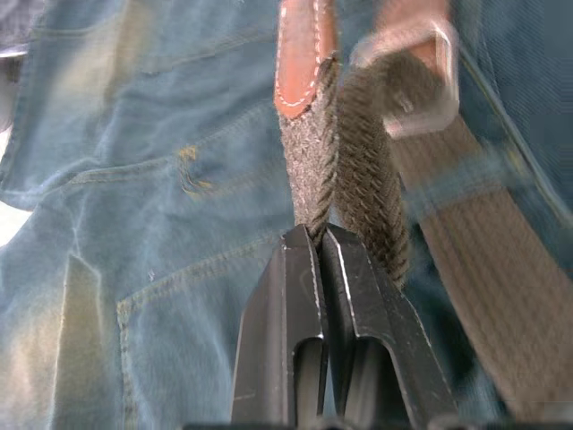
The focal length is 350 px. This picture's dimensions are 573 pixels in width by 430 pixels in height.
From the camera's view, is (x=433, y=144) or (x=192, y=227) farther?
(x=192, y=227)

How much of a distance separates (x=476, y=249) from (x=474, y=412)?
0.049 metres

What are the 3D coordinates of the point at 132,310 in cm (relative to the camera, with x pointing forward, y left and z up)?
(21.3, 9.4, -5.8)

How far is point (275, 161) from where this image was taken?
0.610 feet

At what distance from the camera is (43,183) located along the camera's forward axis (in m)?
0.302

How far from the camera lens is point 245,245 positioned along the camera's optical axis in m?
0.185

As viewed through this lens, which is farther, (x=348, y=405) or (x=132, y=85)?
(x=132, y=85)

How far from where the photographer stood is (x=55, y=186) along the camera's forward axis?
11.16 inches

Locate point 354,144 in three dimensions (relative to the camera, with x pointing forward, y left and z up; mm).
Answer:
(96, -18, 19)

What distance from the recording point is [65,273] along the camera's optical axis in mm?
250

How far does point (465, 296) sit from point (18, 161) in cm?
40.1

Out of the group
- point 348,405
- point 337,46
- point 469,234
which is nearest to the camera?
point 348,405

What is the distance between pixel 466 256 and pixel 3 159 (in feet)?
1.400

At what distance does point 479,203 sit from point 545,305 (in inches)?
1.44

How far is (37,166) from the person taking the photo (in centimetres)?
32.2

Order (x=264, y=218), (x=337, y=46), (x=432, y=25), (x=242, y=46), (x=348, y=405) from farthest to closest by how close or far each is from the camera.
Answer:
(x=242, y=46)
(x=264, y=218)
(x=432, y=25)
(x=337, y=46)
(x=348, y=405)

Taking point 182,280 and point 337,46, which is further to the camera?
point 182,280

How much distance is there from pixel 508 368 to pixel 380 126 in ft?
0.254

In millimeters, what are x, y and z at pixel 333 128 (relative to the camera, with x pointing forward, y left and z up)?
(86, -11, 21)

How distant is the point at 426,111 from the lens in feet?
0.441

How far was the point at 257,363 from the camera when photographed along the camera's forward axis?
5.8cm

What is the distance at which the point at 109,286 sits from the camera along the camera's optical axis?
22.8 centimetres

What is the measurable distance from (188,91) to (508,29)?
187 mm
